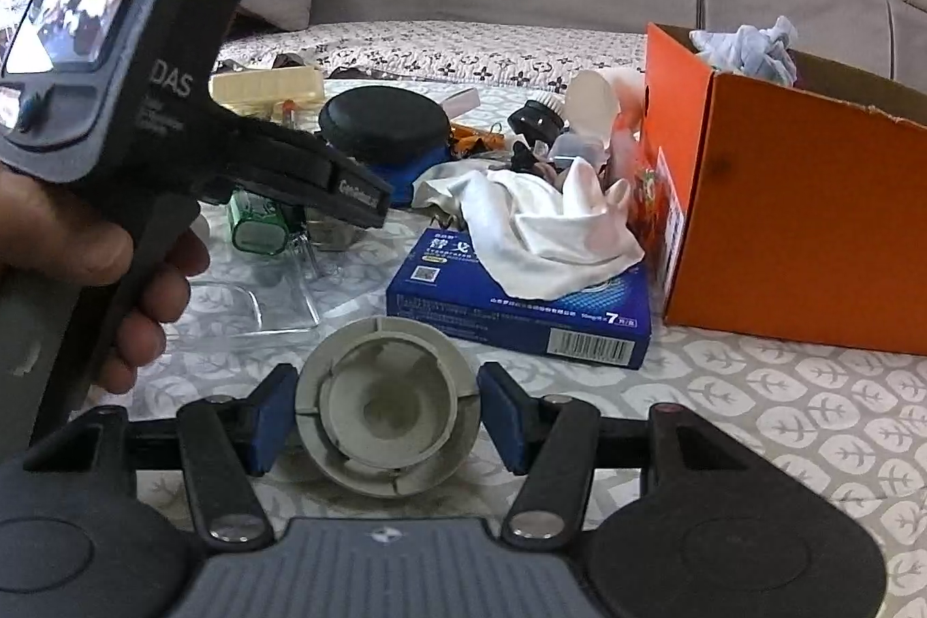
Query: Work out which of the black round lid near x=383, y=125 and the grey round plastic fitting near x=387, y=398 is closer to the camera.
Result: the grey round plastic fitting
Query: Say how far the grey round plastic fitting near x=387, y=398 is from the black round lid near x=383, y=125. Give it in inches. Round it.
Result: 6 inches
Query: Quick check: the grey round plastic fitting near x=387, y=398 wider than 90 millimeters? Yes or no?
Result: no
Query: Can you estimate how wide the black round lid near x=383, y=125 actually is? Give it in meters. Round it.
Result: 0.06 meters
